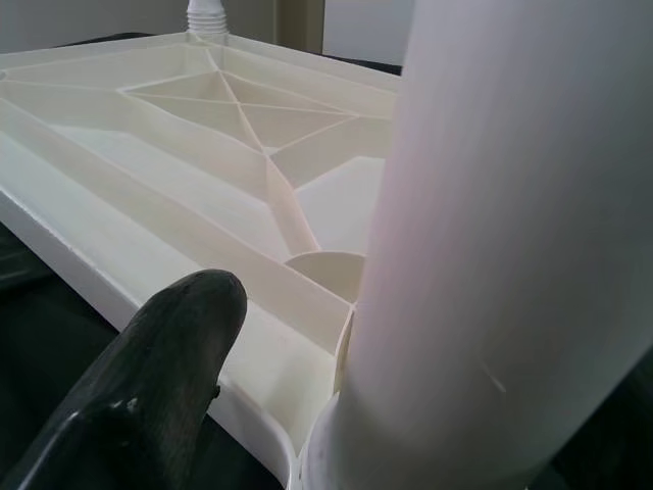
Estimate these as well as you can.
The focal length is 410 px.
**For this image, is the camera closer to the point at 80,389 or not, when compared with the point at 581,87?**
no

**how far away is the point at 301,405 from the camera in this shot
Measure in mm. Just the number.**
107

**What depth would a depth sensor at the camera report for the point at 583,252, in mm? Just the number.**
36

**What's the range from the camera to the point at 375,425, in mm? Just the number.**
66

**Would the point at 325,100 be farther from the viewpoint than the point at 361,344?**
yes

